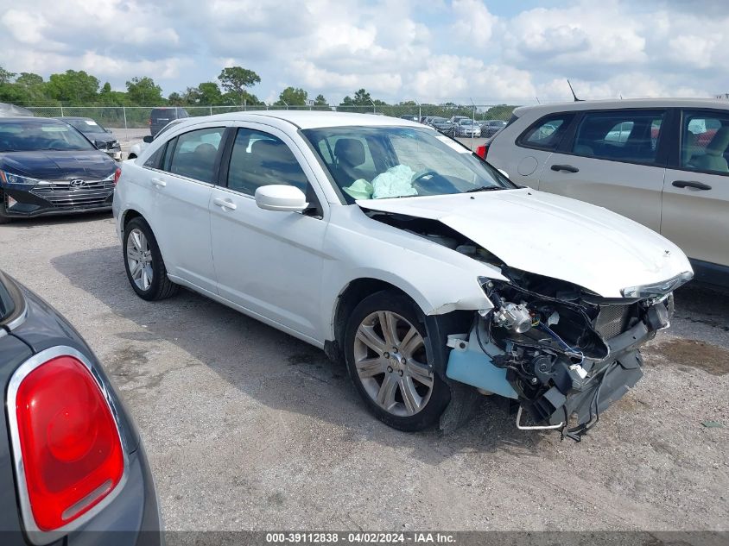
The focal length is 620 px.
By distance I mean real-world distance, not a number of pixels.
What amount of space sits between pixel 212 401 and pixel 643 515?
2449 millimetres

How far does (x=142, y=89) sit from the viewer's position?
70.1 m

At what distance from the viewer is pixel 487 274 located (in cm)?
302

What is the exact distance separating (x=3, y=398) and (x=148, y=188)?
167 inches

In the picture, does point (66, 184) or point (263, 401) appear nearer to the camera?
point (263, 401)

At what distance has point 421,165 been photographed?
4.34 meters

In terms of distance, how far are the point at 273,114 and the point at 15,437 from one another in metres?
3.63

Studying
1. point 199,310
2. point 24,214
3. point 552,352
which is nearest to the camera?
point 552,352

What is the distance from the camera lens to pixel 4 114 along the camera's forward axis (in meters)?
17.5

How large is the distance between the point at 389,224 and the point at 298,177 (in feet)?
2.72

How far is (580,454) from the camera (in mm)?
3316

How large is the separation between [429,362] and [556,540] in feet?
3.27

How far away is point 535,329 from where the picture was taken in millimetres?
3001

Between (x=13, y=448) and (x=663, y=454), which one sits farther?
(x=663, y=454)

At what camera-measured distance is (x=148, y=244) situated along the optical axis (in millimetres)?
5501

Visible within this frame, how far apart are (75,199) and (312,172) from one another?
6.82m

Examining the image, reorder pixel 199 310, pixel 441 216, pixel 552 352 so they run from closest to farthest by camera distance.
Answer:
pixel 552 352
pixel 441 216
pixel 199 310

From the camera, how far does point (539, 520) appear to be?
278 cm

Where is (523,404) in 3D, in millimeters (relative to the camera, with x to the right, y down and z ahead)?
(772, 640, 3007)

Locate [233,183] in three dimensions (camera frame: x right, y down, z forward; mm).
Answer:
(-952, -654, 4516)

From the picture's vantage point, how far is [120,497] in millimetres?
1580

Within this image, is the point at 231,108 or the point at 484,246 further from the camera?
the point at 231,108

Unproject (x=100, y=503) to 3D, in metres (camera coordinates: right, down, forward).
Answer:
(-0.65, 0.57, 1.52)
